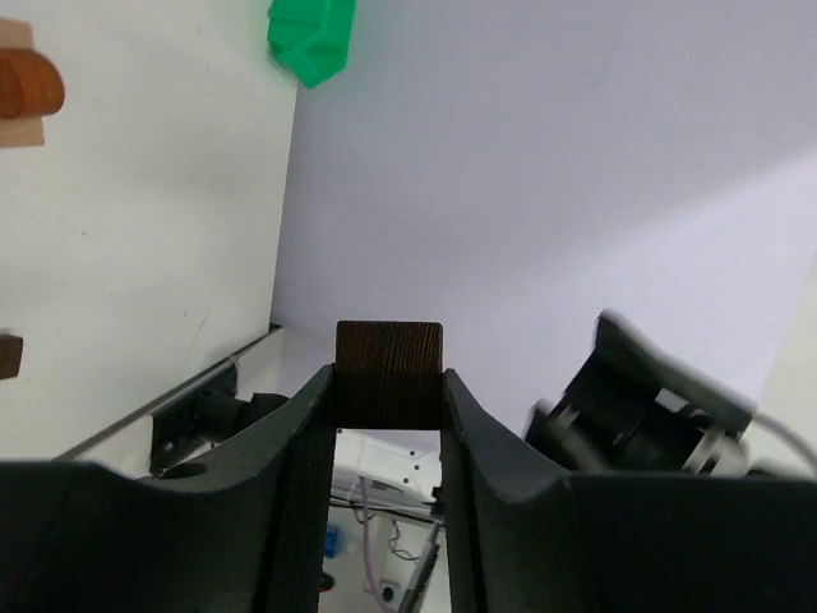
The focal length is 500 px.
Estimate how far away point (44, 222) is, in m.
0.370
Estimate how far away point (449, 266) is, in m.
0.852
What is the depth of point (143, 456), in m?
0.551
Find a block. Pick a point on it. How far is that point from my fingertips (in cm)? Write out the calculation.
Where the fingertips would meet: pixel (386, 369), depth ≈ 14.9 cm
Block: pixel (389, 373), depth ≈ 13.7 cm
Forward = object depth − fingertip depth = 13.7 − 14.9 = -1.2 cm
Right of the fingertips ≈ 0.1 cm
Down from the fingertips ≈ 0.0 cm
Distance = √(forward² + right² + down²) = √((-1.2)² + 0.1² + 0.0²) = 1.2 cm
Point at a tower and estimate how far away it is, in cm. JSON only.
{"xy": [26, 90], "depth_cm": 27.0}
